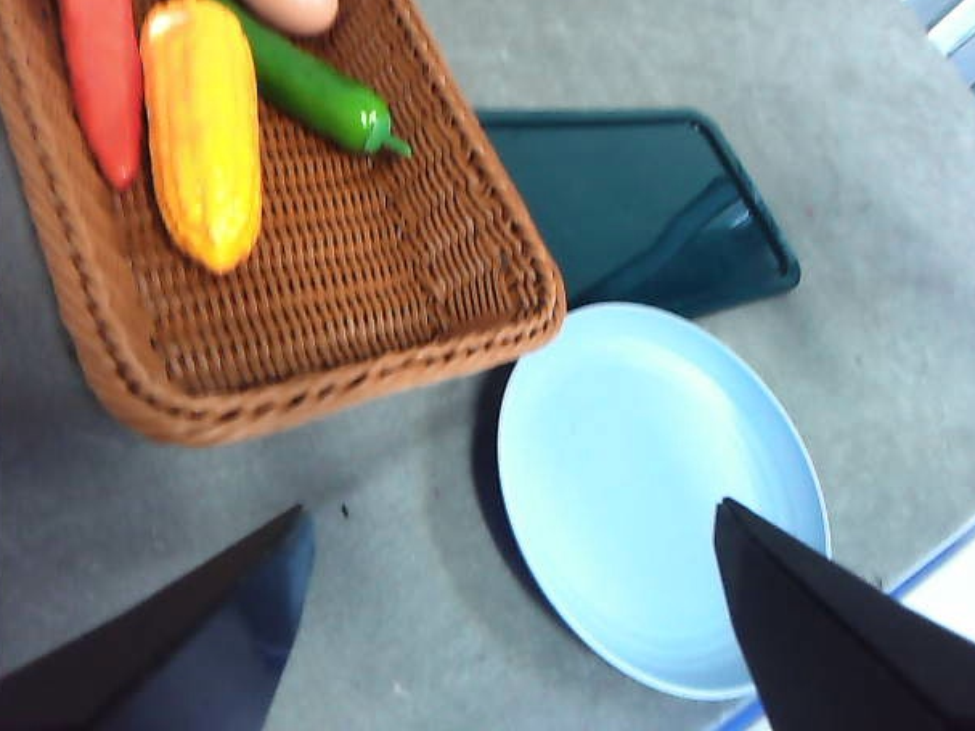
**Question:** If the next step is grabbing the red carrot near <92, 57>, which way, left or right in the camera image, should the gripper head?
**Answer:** left

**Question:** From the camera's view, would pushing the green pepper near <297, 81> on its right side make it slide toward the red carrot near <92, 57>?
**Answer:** yes

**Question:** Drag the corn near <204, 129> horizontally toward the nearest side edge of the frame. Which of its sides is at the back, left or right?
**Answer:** right

